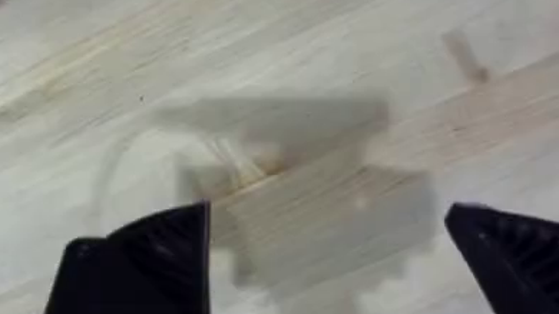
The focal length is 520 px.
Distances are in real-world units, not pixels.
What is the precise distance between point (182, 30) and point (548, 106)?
0.280 metres

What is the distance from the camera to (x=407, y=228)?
0.412m

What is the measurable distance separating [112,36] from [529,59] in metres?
0.316

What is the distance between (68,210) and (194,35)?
0.560ft

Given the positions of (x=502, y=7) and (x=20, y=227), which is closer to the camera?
(x=20, y=227)

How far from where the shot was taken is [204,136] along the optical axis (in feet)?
1.330

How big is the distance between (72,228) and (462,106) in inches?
12.40

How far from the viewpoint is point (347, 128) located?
41.1 centimetres

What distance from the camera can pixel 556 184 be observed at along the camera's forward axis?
0.419 metres

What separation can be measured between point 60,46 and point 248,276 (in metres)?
0.235

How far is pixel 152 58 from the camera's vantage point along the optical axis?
0.405 m

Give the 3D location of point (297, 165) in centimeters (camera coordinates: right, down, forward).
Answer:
(1.3, 0.7, 40.8)

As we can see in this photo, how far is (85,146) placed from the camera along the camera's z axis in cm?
40.0

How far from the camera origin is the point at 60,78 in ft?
1.315

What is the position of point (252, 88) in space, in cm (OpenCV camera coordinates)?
(-2.1, -5.3, 40.8)

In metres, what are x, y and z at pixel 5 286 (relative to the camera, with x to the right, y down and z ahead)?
(-0.221, 0.104, 0.393)

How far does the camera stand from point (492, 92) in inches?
16.46

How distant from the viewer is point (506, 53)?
0.420 meters

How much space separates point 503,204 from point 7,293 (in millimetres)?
393
